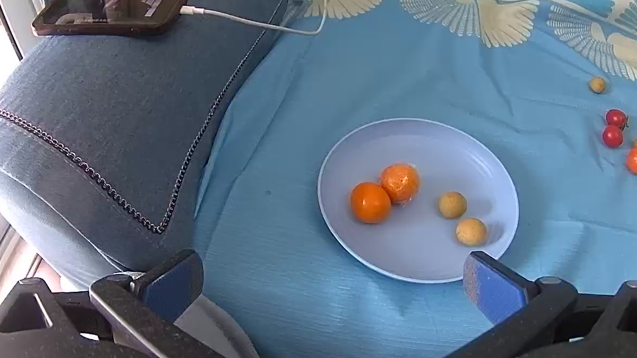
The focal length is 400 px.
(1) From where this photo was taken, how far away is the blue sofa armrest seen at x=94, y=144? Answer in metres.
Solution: 0.260 metres
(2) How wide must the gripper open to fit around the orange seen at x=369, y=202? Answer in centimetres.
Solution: 3.6 centimetres
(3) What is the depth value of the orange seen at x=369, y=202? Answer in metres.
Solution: 0.359 metres
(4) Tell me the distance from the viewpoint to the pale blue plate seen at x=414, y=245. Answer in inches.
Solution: 14.1 inches
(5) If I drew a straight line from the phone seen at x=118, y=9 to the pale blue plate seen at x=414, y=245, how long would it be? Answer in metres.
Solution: 0.360 metres
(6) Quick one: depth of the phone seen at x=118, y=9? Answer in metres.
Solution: 0.326 metres
